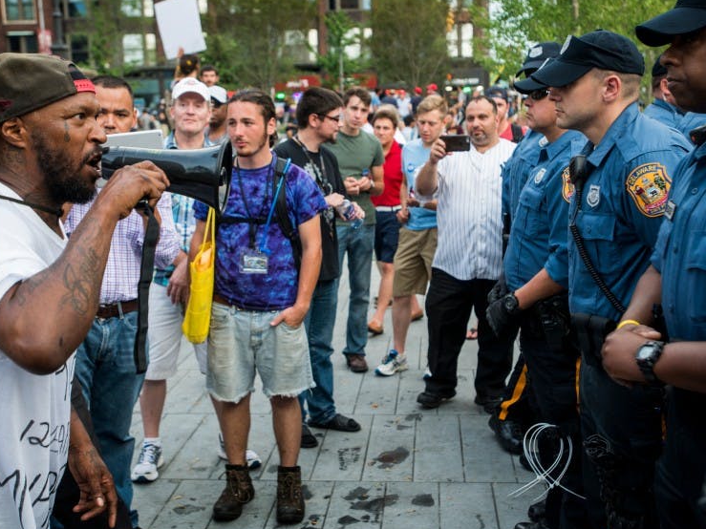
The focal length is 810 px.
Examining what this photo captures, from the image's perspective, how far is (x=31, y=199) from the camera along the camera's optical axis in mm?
2272

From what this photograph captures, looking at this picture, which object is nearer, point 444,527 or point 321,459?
point 444,527

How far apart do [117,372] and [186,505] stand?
1.09 meters

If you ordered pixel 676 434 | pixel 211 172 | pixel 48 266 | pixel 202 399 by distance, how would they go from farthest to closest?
1. pixel 202 399
2. pixel 211 172
3. pixel 676 434
4. pixel 48 266

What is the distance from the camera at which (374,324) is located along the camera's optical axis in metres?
7.98

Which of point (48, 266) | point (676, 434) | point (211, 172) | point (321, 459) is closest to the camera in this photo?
point (48, 266)

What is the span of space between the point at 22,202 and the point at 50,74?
37cm

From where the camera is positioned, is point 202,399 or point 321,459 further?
point 202,399

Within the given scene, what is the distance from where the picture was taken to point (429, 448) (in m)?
5.26

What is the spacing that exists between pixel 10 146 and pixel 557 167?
2.84 m

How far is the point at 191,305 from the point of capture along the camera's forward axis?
4.32 meters

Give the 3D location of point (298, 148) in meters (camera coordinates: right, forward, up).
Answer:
(-0.40, 5.92, 0.85)

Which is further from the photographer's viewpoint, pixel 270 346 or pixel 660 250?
pixel 270 346

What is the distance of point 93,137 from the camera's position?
235 cm

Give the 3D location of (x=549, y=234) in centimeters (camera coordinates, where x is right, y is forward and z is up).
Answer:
(102, 421, 16)

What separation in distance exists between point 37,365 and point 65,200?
657 mm

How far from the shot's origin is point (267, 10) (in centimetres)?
4781

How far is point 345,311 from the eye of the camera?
876cm

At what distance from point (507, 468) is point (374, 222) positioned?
9.35 feet

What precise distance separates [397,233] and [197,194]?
18.5 feet

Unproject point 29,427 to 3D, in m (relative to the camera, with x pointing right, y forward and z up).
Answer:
(-0.83, 2.10, -0.42)

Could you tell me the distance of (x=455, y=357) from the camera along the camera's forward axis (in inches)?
237

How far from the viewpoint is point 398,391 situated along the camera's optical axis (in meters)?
6.37
